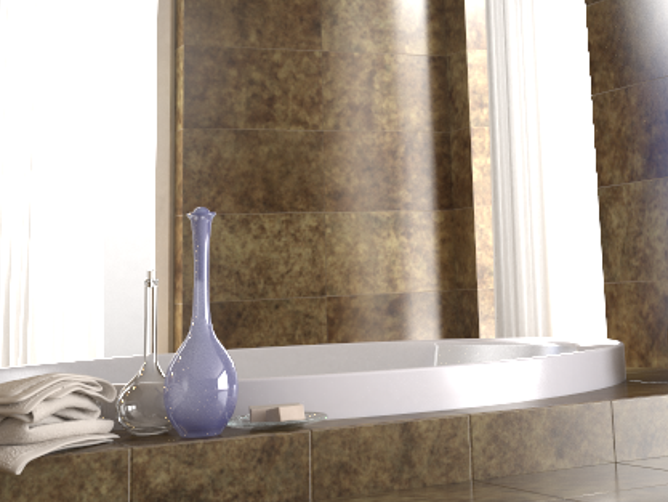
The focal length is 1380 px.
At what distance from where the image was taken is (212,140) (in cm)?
603

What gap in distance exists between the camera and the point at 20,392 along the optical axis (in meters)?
2.49

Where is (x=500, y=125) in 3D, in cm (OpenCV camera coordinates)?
(71, -52, 593)

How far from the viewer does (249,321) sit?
607cm

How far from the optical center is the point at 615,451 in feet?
9.76

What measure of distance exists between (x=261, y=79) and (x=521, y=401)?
332 cm

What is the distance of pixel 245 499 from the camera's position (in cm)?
266

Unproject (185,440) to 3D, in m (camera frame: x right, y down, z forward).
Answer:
(-0.26, 0.32, 2.65)

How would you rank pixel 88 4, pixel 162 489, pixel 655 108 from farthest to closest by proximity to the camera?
1. pixel 88 4
2. pixel 655 108
3. pixel 162 489

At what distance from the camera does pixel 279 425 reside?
2692mm

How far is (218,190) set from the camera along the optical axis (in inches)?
238

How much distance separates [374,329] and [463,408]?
10.9 feet

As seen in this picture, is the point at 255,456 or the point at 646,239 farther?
the point at 646,239

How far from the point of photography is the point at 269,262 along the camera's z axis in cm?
611

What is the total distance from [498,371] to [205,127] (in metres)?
3.21

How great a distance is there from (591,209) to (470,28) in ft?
3.24

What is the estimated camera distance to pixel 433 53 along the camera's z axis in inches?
254

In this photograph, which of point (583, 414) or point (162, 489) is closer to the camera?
point (162, 489)

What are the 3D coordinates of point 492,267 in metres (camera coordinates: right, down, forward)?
(0.71, 0.07, 6.30)

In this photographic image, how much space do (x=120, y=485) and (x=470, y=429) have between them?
0.69 m

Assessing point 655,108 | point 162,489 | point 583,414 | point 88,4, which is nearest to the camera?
point 162,489

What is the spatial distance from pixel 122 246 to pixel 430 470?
589 centimetres

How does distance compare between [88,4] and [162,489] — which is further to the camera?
[88,4]
